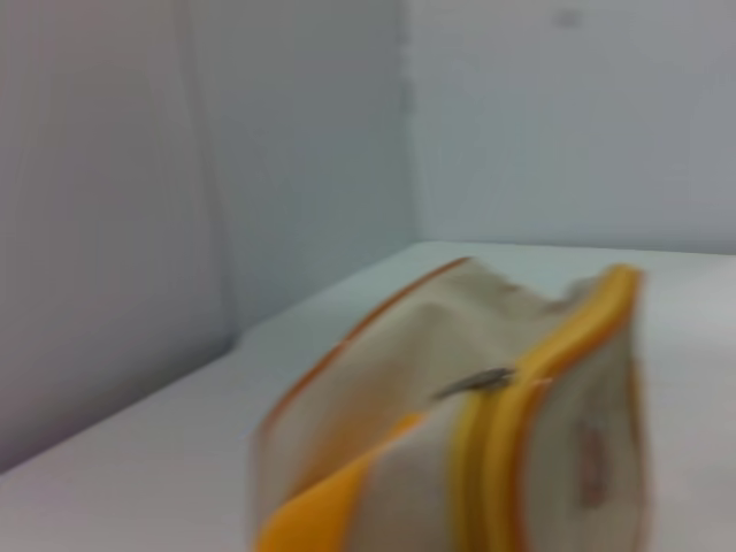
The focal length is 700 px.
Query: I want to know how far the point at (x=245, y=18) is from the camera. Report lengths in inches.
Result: The point at (x=245, y=18) sits about 24.7 in away.
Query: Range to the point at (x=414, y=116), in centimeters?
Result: Depth: 94.8 cm.
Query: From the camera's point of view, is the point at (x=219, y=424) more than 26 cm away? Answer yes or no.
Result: Yes
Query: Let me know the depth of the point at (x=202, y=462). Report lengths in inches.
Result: Estimated at 17.0 in.
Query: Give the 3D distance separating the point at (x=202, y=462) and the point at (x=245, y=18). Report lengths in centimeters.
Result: roughly 39.6 cm
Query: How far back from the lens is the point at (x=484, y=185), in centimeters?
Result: The camera is 93.4 cm from the point at (x=484, y=185).
